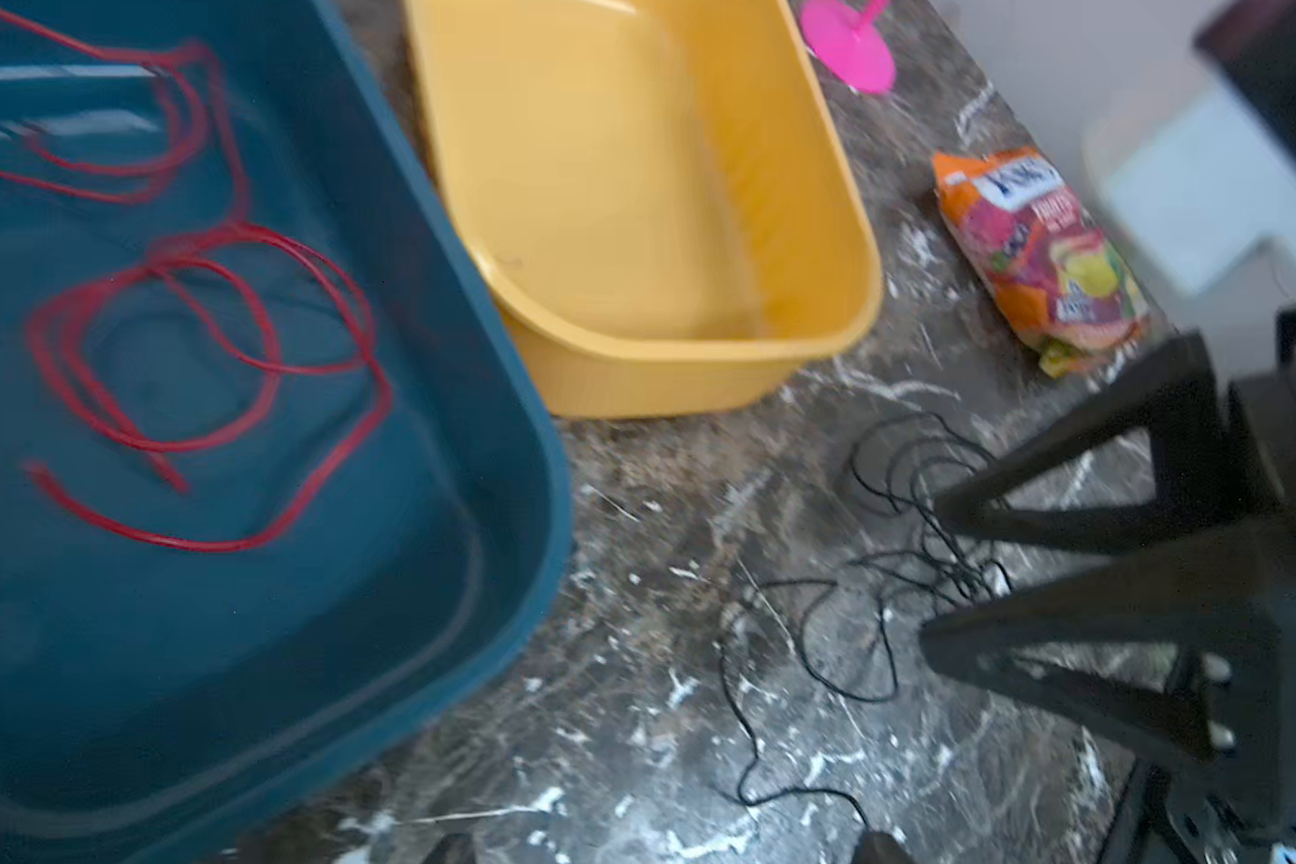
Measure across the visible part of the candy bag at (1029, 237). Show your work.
Actual size ≈ 13.8 cm
Edge pixels: (977, 159), (1107, 354)
Size in the image = √((1107 − 977)² + (354 − 159)²) = 234 px
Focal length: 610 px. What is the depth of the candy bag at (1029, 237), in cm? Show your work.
Depth = focal length × actual size / size in the image = 610 × 13.8 / 234 = 36.0 cm
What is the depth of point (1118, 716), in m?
0.150
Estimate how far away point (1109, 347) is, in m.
0.364
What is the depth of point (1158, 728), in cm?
14.5
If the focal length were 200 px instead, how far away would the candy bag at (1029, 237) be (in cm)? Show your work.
Depth = focal length × actual size / size in the image = 200 × 13.8 / 234 = 11.8 cm
